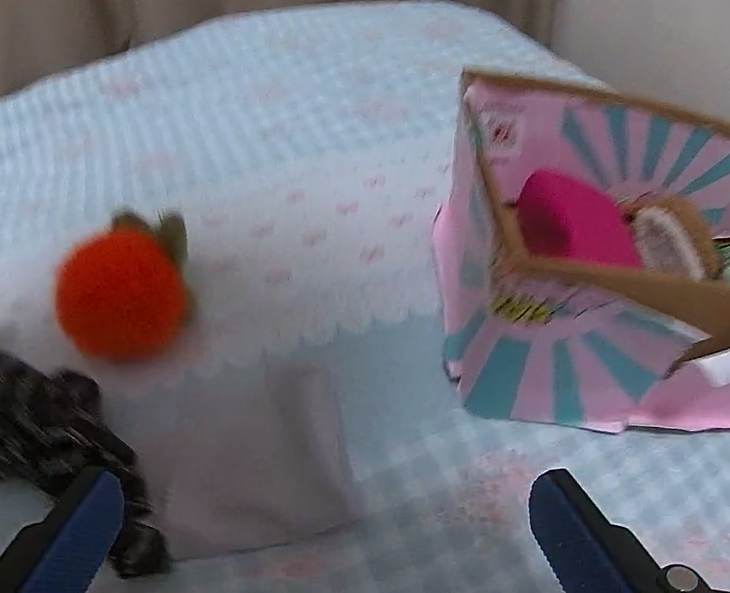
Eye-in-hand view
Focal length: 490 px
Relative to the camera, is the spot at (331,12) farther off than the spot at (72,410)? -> yes
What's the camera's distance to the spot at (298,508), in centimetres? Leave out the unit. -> 19.2
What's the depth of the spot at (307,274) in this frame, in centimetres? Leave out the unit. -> 28.9
